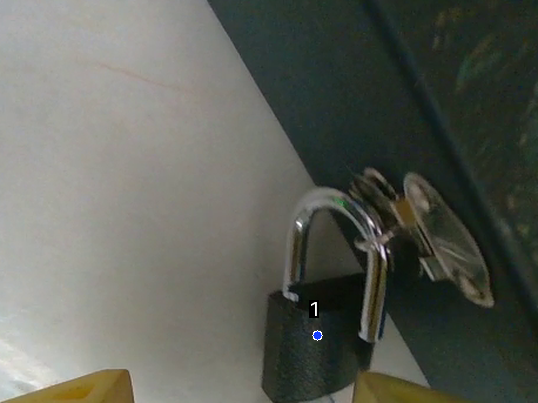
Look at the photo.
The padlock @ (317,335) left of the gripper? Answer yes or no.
No.
